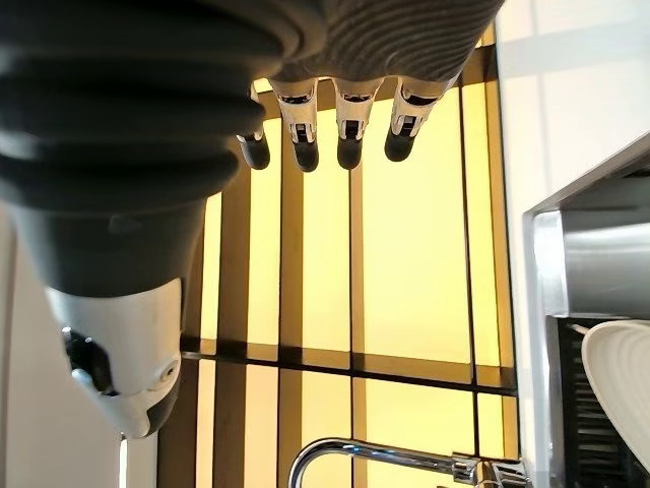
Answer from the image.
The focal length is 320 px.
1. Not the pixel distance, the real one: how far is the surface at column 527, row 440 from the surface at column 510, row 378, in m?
0.125 m
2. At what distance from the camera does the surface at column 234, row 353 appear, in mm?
815 mm
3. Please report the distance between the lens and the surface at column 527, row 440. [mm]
477 mm
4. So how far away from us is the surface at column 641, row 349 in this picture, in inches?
10.0 in
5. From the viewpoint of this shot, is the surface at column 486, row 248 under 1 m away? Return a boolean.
true
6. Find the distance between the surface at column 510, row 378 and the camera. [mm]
583 mm
